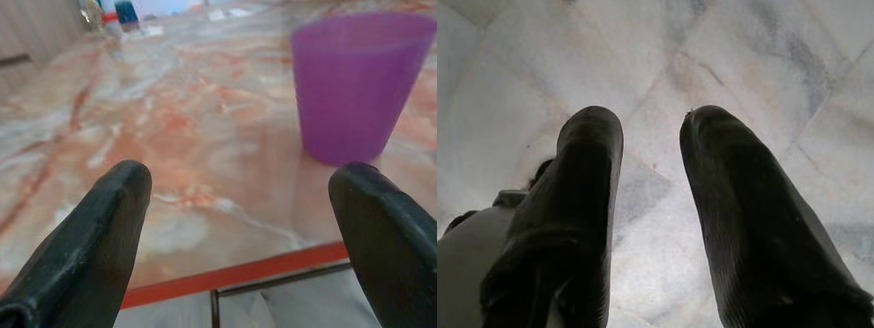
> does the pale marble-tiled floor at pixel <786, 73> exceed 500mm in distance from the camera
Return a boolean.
True
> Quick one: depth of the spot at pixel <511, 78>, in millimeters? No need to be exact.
Approx. 609mm.
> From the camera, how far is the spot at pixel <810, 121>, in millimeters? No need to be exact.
Approx. 713mm.
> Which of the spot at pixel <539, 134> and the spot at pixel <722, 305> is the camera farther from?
The spot at pixel <539, 134>.
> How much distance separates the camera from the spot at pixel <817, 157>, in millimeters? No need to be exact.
Approx. 724mm.
